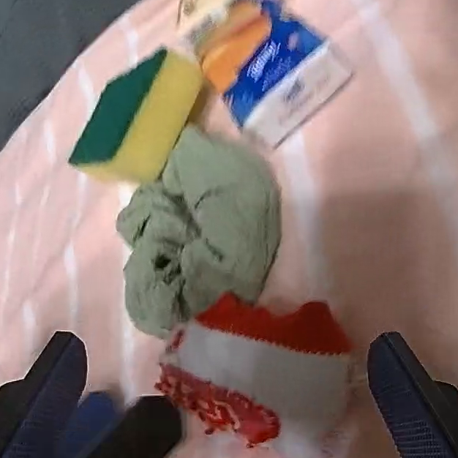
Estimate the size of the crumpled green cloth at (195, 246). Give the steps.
Actual size ≈ 9.1 cm
Opposite edges: (136, 327), (260, 157)
Size in the image = √((260 - 136)² + (327 - 157)²) = 210 px
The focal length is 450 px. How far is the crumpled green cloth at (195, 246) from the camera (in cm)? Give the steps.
Distance = focal length × actual size / size in the image = 450 × 9.1 / 210 = 19.5 cm
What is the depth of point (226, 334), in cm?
14.4
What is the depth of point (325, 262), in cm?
16.1
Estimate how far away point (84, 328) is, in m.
0.23
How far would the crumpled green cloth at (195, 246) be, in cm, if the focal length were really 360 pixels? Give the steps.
Distance = focal length × actual size / size in the image = 360 × 9.1 / 210 = 15.6 cm
